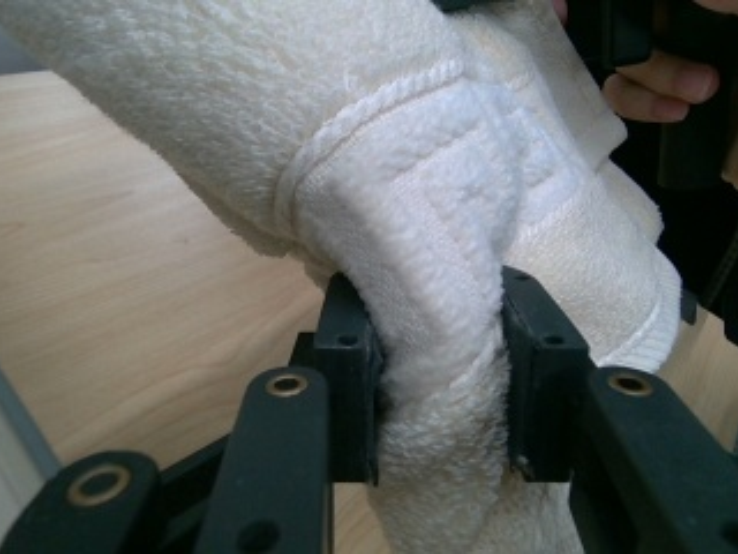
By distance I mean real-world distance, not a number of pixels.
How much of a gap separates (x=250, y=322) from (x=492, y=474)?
0.235 meters

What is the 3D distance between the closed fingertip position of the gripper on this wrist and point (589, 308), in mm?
55

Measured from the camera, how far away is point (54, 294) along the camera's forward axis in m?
0.284

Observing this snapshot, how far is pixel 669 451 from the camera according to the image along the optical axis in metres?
0.056

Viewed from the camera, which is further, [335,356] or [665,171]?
[665,171]

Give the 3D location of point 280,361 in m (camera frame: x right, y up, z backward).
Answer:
(-0.051, -0.048, -0.288)

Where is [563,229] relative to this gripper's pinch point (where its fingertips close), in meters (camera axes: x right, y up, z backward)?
(0.042, 0.021, -0.025)

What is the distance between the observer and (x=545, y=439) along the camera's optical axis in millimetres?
80

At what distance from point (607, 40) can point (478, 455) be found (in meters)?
0.168

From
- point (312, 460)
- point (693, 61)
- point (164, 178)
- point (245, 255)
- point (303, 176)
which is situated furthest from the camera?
point (164, 178)

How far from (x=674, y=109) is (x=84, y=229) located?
33.4cm

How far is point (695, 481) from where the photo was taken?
51 mm

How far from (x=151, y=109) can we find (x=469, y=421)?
76 millimetres

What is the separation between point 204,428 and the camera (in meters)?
0.249

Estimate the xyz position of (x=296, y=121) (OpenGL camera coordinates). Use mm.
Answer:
(-13, 28, -90)

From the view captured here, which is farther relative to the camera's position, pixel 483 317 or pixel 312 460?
pixel 483 317

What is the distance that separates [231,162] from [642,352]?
4.91 inches

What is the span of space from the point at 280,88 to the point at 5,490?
213 millimetres

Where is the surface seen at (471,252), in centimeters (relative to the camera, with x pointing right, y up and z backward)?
(1.8, 0.4, -8.8)

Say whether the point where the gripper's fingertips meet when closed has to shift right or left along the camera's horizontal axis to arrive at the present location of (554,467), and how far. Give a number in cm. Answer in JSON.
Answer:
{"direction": "right", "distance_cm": 1.9}

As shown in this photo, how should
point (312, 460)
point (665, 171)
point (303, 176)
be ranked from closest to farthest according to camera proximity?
point (312, 460)
point (303, 176)
point (665, 171)

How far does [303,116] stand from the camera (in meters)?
0.090

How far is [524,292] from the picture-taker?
0.091 meters

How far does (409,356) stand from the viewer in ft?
0.279

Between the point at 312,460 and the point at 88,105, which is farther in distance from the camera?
the point at 88,105

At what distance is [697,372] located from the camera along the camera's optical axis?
0.373 metres

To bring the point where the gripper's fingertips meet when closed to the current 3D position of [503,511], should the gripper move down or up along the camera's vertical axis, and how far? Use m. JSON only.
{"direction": "down", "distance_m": 0.035}
